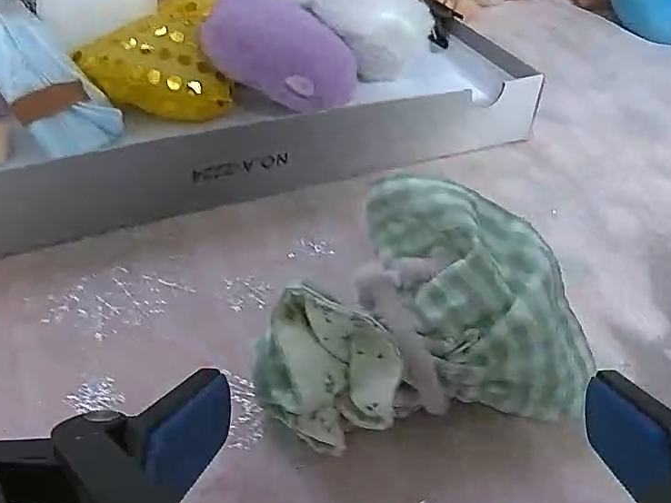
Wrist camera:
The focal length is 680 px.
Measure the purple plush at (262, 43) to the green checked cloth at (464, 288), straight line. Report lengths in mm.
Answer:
161 mm
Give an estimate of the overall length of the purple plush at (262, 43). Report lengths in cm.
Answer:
7.2 cm
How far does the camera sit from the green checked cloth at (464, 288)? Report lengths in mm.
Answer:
170 mm
